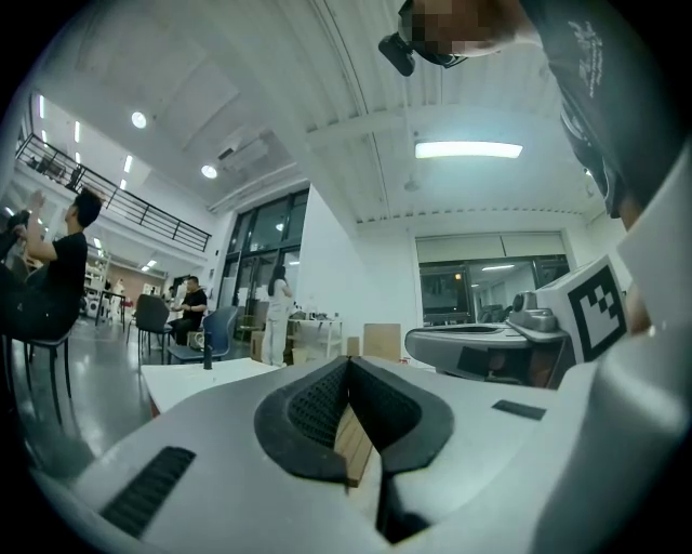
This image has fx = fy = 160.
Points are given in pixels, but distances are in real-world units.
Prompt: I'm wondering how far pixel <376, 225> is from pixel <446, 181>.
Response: Around 146cm

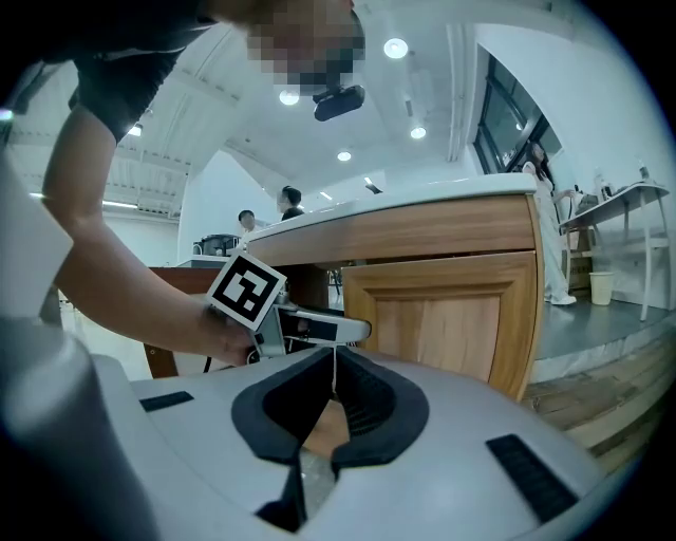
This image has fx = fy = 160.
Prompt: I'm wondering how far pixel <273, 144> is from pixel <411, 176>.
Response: Around 569cm

